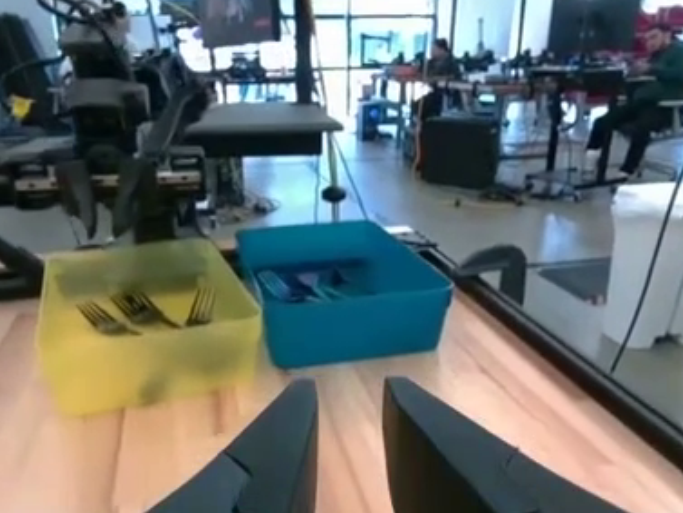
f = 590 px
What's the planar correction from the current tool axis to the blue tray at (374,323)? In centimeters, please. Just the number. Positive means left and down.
(-5.5, 15.7)
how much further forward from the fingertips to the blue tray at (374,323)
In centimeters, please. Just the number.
40.7
